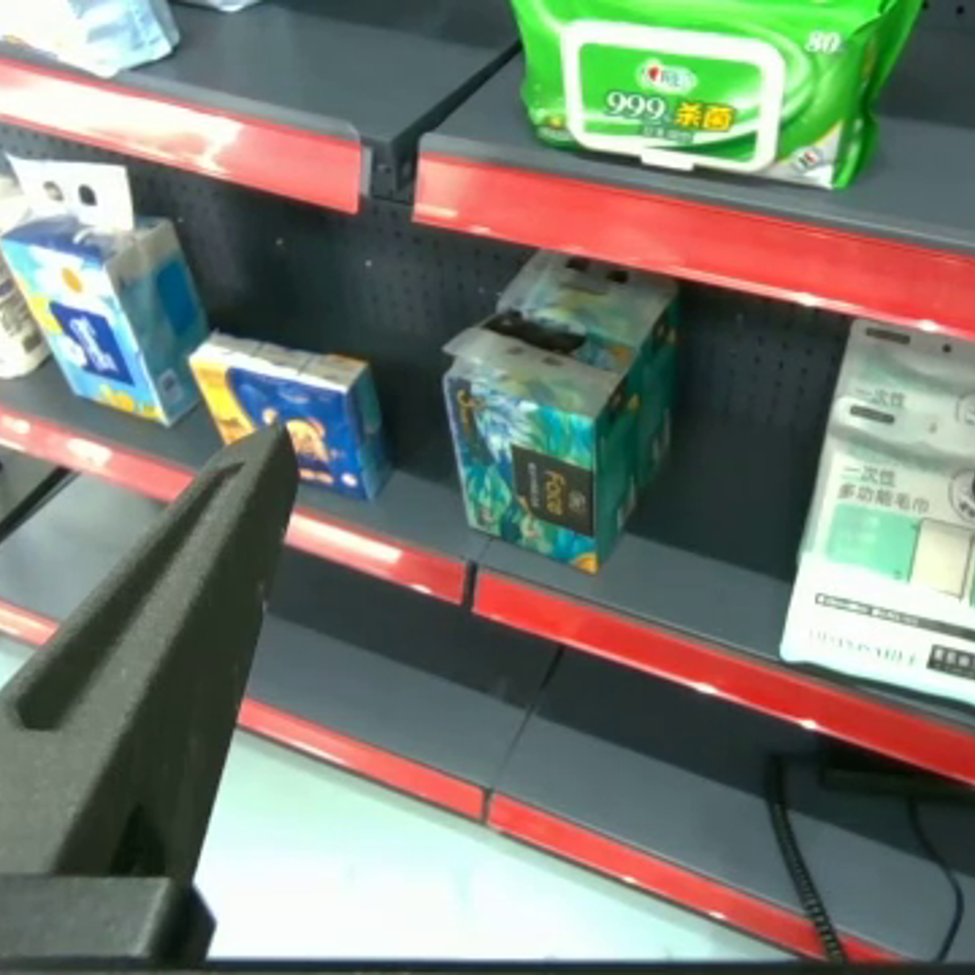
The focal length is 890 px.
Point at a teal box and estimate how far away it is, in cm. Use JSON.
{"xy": [104, 280], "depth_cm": 75.6}
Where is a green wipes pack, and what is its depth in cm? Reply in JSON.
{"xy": [681, 82], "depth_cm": 43.7}
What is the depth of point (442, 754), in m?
0.990
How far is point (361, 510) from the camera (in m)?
0.801
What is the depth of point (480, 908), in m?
0.970
